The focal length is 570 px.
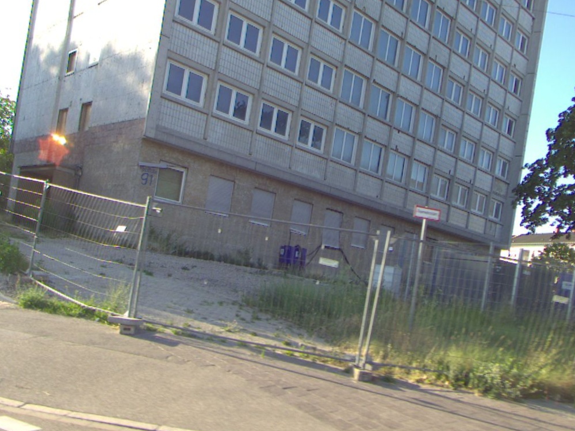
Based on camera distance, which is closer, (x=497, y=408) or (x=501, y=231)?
(x=497, y=408)

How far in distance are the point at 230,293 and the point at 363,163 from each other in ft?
60.7

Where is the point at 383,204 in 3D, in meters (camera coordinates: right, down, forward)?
(4.90, -0.51, 29.54)

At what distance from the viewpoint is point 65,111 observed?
87.9ft

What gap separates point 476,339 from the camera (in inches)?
407

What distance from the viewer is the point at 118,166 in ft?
70.0

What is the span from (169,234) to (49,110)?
36.2 ft

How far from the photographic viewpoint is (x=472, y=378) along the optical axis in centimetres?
818

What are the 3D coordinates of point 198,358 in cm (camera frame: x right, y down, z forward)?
(-118, 182, 734)

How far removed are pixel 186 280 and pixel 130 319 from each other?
6.67m

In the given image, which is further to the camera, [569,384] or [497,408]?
[569,384]

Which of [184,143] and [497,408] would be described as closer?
[497,408]

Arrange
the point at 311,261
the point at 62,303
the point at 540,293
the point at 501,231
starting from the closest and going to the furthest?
the point at 62,303 → the point at 540,293 → the point at 311,261 → the point at 501,231

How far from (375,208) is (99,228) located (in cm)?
1354

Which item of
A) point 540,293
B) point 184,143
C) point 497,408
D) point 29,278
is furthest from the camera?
point 184,143

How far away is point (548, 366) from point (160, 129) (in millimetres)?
15919

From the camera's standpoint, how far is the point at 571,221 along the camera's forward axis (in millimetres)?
24791

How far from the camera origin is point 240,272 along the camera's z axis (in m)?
18.7

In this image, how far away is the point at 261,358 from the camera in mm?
7946

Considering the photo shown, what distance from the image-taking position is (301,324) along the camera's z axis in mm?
11087

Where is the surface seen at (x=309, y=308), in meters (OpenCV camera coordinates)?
(0.46, 1.89, 11.79)

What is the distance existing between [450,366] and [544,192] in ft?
61.3

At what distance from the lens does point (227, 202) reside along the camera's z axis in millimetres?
23069
